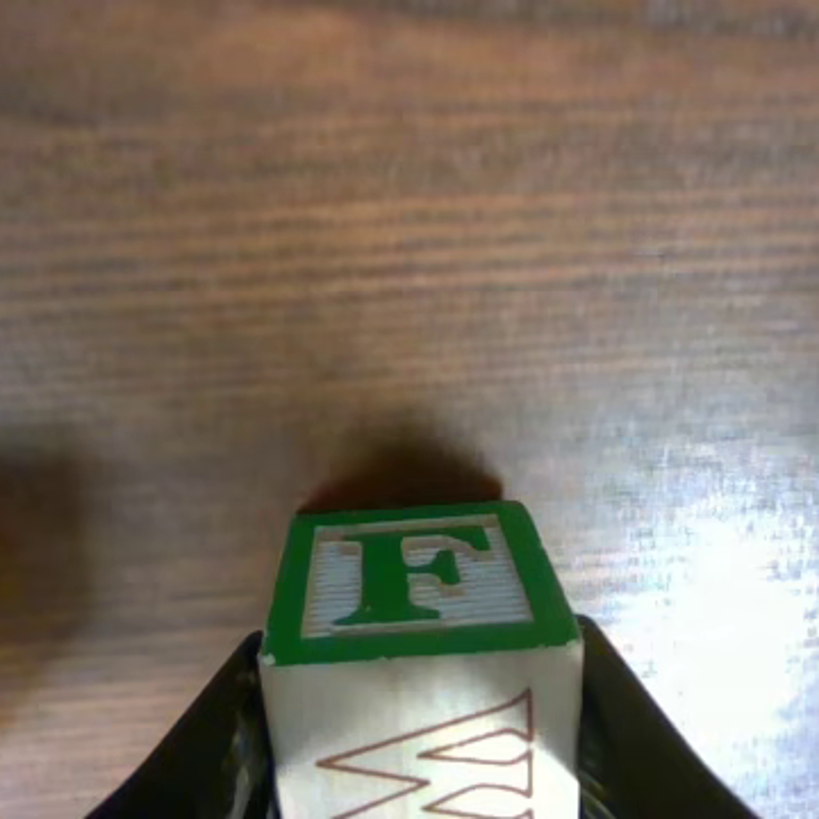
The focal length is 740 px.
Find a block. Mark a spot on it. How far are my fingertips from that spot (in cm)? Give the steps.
Where the fingertips would meet: at (396, 672), depth ≈ 9.5 cm
Block: at (419, 663), depth ≈ 6.9 cm
Ahead = object depth - fingertip depth = 6.9 - 9.5 = -2.6 cm
Right of the fingertips ≈ 0.2 cm
Down from the fingertips ≈ -1.0 cm
Straight-line distance = √(ahead² + right² + down²) = √((-2.6)² + 0.2² + (-1.0)²) = 2.8 cm
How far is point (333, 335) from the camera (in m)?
0.088
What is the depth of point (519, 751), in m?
0.072
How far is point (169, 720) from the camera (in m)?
0.103
